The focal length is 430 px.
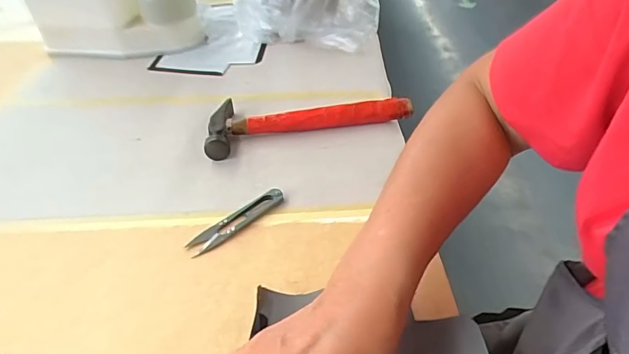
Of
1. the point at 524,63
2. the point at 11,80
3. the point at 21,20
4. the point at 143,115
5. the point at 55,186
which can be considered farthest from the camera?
the point at 21,20

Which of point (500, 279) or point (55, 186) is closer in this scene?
point (55, 186)

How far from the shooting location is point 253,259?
37.8 cm

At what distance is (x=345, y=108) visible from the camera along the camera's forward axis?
20.26 inches

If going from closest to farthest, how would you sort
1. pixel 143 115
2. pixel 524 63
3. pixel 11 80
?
pixel 524 63 → pixel 143 115 → pixel 11 80

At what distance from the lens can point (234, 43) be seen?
719 mm

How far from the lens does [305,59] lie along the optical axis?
659mm

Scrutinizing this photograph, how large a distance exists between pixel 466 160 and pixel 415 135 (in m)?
0.046

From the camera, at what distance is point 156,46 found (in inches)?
26.39

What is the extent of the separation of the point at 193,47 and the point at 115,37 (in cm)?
11.4

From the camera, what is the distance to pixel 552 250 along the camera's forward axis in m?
1.276

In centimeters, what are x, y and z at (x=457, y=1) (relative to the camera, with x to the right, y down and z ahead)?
(88.5, -108.1, 264.4)

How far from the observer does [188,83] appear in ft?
2.037

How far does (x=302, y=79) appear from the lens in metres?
0.640

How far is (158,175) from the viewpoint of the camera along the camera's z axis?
47.2 cm

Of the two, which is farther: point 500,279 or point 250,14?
point 500,279

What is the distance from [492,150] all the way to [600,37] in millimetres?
110

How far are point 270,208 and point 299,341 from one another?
19.7 centimetres

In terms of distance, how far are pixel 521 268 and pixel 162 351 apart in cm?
121.2

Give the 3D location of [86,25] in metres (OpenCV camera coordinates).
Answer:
(-0.334, -0.222, 0.630)

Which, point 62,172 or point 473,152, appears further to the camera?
point 62,172

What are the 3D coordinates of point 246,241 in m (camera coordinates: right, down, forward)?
(-0.062, 0.060, 0.396)

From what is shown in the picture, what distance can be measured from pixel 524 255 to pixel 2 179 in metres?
1.281
